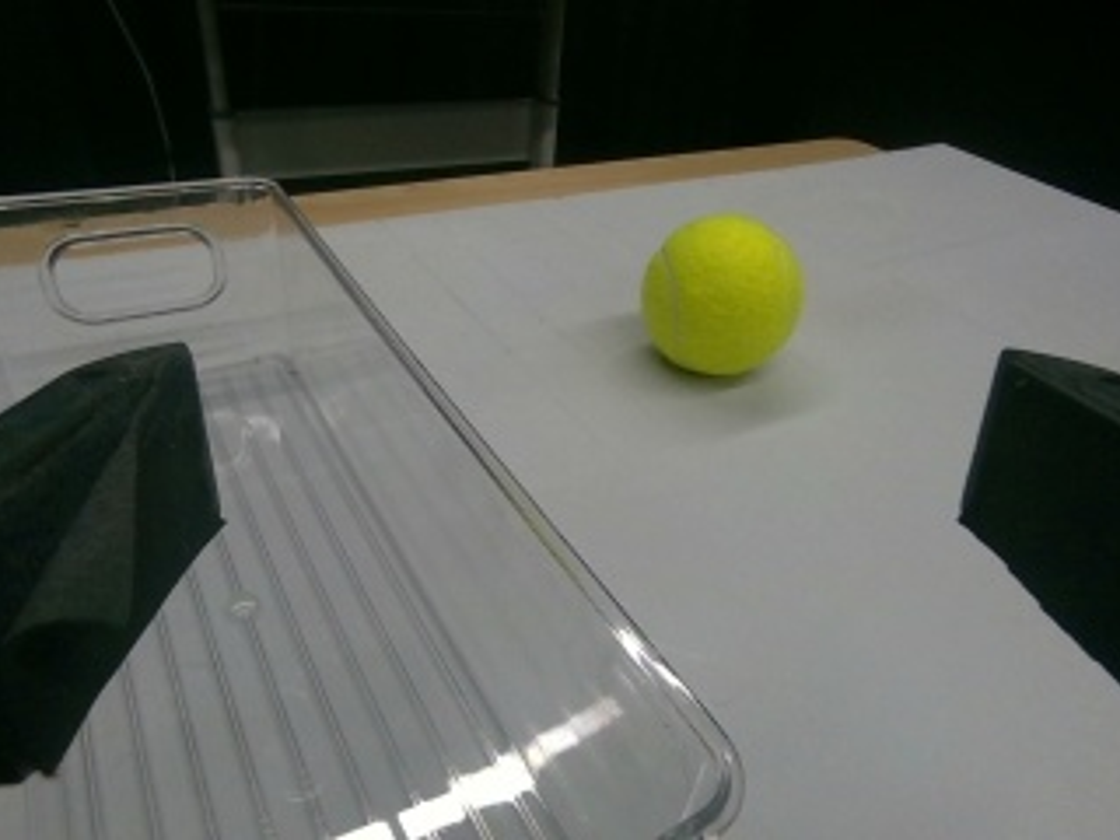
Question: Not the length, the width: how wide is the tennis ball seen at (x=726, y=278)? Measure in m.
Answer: 0.065 metres

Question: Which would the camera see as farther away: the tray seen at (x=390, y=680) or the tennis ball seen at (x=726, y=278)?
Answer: the tennis ball

